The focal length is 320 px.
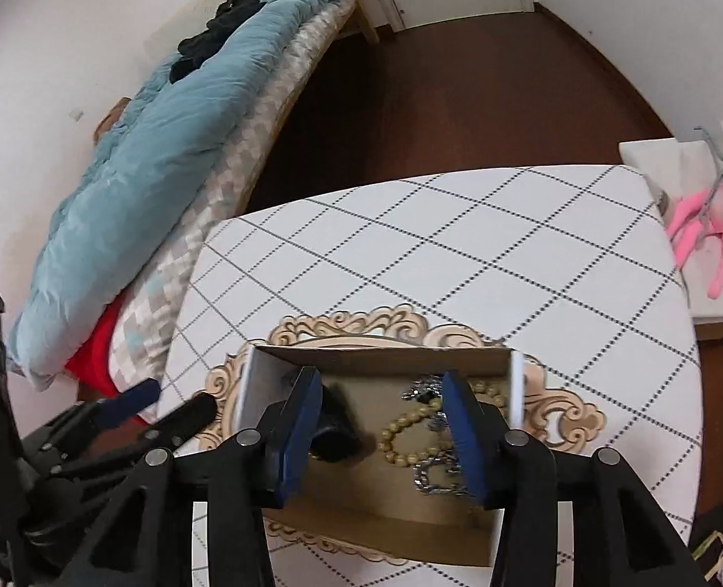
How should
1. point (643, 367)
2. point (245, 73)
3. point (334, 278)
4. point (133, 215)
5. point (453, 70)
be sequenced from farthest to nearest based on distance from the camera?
1. point (453, 70)
2. point (245, 73)
3. point (133, 215)
4. point (334, 278)
5. point (643, 367)

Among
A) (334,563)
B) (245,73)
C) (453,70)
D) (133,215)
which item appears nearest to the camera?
(334,563)

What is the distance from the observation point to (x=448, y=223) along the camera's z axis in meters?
0.280

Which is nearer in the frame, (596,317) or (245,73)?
(596,317)

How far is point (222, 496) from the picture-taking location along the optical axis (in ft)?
0.197

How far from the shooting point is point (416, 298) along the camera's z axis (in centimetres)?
26.3

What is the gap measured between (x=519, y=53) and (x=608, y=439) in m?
1.584

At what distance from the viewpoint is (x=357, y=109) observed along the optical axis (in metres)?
1.221

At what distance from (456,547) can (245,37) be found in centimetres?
102.8

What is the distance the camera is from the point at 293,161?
121.9cm

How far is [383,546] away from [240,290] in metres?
0.301

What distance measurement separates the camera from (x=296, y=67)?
72.4 centimetres

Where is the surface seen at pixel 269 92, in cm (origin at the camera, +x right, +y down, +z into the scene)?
(-22.5, -47.3, 63.1)

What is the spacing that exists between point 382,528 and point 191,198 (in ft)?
1.744

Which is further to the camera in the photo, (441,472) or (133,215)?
(133,215)

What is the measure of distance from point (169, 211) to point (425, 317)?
43.0 cm

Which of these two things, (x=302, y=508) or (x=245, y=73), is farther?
(x=245, y=73)

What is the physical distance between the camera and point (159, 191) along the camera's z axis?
41.0 cm

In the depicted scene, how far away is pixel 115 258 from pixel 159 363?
16.9 centimetres

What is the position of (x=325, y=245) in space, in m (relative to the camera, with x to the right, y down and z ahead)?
(-0.037, -0.050, 0.328)

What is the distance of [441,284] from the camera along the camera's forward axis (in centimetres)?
25.8

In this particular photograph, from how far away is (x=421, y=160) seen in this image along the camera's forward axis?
37.58 inches

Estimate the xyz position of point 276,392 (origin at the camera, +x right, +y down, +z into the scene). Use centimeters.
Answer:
(-6.6, 7.6, 23.4)
